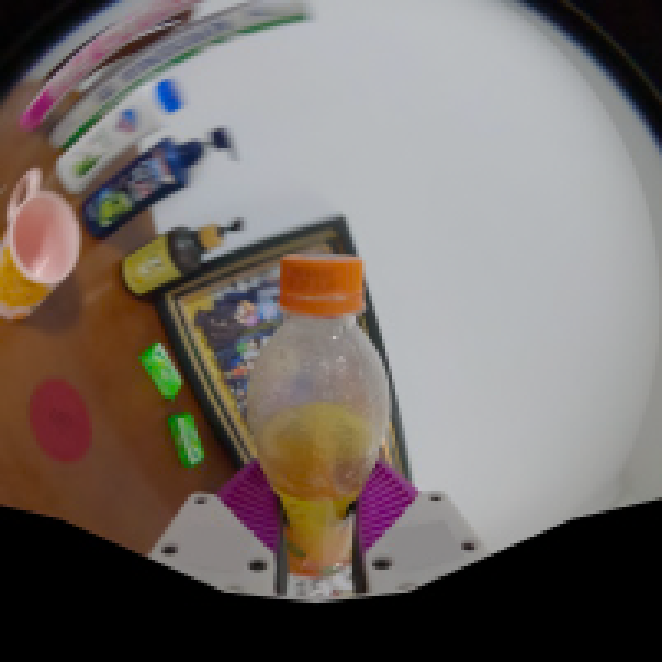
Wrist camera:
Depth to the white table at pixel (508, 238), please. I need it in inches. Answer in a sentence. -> In this image, the depth of the white table at pixel (508, 238) is roughly 19.9 in.
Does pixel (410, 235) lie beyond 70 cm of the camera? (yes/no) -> No.
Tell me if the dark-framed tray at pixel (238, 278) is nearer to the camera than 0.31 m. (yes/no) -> No.
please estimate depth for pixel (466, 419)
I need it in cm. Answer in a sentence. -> Pixel (466, 419) is at a depth of 62.5 cm.
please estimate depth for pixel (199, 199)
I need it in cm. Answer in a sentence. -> Pixel (199, 199) is at a depth of 47.3 cm.
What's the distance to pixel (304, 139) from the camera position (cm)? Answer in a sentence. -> The depth of pixel (304, 139) is 45.1 cm.
